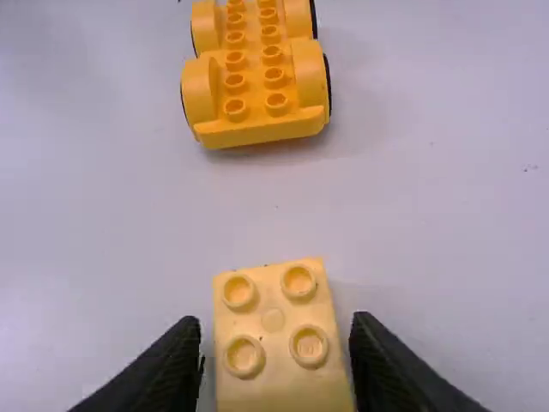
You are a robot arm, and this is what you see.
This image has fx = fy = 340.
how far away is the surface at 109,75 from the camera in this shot 19.4 centimeters, roughly.
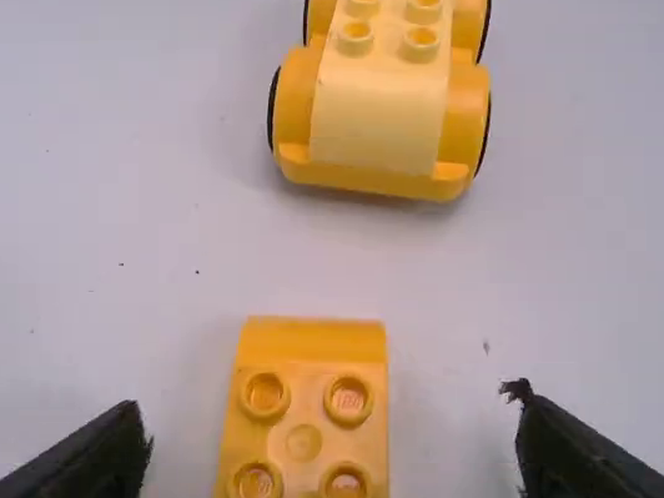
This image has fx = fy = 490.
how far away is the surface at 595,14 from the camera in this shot 19.6 centimeters, roughly.
